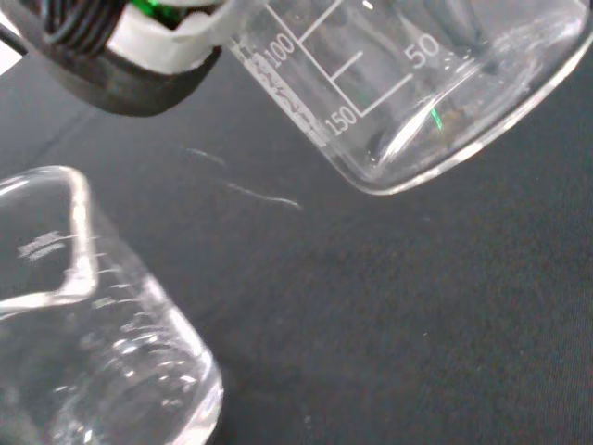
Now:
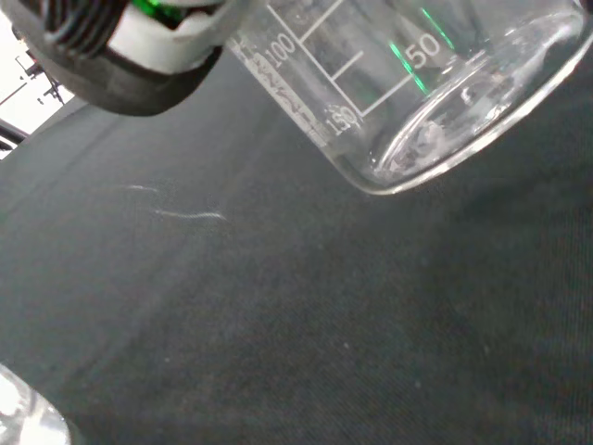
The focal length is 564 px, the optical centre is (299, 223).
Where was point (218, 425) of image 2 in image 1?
[338, 374]
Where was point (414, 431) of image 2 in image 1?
[483, 395]
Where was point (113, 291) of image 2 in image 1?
[210, 253]
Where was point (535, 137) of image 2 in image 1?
[560, 200]
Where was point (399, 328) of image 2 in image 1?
[467, 327]
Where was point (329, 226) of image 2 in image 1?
[402, 237]
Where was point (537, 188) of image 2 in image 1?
[561, 243]
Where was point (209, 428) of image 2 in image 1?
[332, 375]
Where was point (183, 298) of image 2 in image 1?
[282, 272]
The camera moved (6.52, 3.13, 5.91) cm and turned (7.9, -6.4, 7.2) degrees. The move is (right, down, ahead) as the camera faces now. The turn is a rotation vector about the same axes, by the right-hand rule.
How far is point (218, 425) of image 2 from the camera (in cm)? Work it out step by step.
In image 1: (338, 374)
Lens distortion: small
With the camera's turn undone = (338, 374) rotated by (-7.9, 6.4, -7.2) degrees = (431, 454)
Shift in x = 431 - 218 = 213 px
Pixels from centre = 431 - 299 = 132 px
Depth = (focal length · move right - pixels from centre · move ahead) / shift = (564 · 6.52 - 132 · 5.91) / 213 = (3677.28 - 780.12) / 213 = 2897.16 / 213 = 13.6 cm
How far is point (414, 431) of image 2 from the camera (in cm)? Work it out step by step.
In image 1: (483, 395)
Lens distortion: small
With the camera's turn undone = (483, 395) rotated by (-7.9, 6.4, -7.2) degrees = (595, 463)
Shift in x = 595 - 414 = 181 px
Pixels from centre = 595 - 299 = 296 px
Depth = (focal length · move right - pixels from centre · move ahead) / shift = (564 · 6.52 - 296 · 5.91) / 181 = (3677.28 - 1749.36) / 181 = 1927.92 / 181 = 10.7 cm
